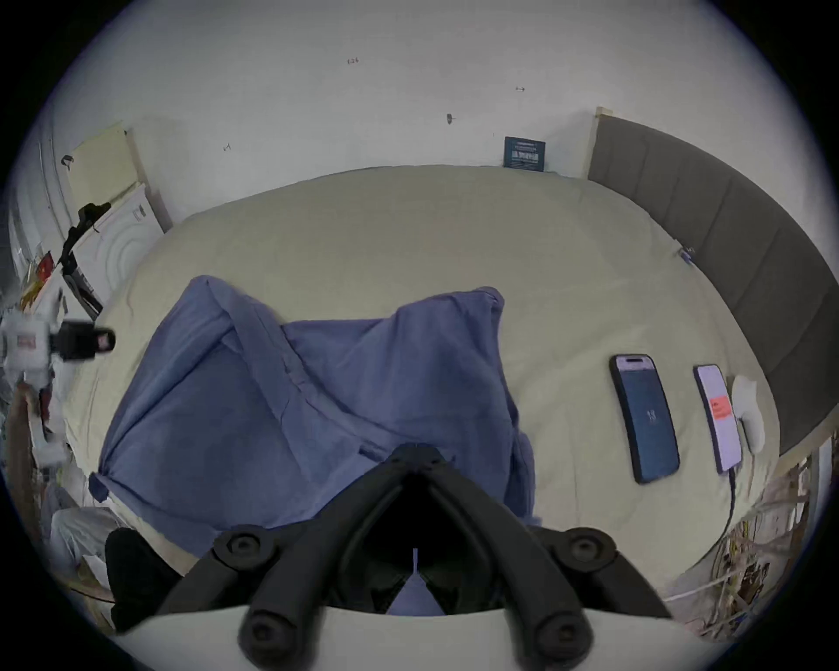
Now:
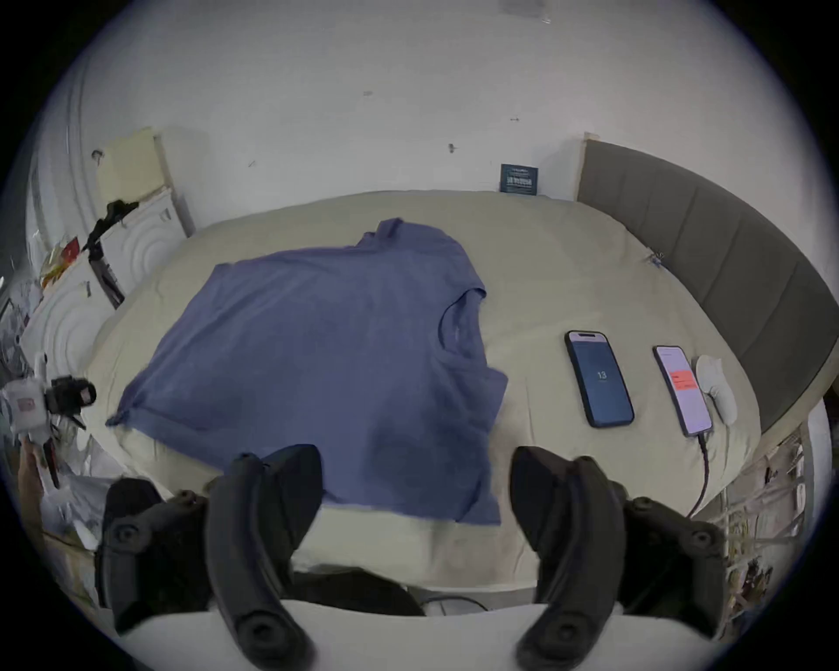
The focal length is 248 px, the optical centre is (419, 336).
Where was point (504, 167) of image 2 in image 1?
[508, 140]
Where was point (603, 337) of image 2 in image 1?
[650, 361]
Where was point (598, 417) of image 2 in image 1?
[646, 471]
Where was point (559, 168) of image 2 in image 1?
[568, 143]
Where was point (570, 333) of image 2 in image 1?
[617, 358]
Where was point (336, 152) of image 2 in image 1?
[317, 128]
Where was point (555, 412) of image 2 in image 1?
[602, 471]
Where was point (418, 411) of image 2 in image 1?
hidden
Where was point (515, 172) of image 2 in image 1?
[520, 146]
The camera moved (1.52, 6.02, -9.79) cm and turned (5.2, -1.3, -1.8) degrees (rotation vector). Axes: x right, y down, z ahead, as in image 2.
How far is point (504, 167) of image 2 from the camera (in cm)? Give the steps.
Match in image 1: (508, 140)
Lens distortion: too large to triangulate
Estimated depth ≈ 90.0 cm
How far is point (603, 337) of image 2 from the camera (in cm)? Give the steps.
Match in image 1: (650, 361)
Lens distortion: too large to triangulate
Estimated depth ≈ 31.1 cm
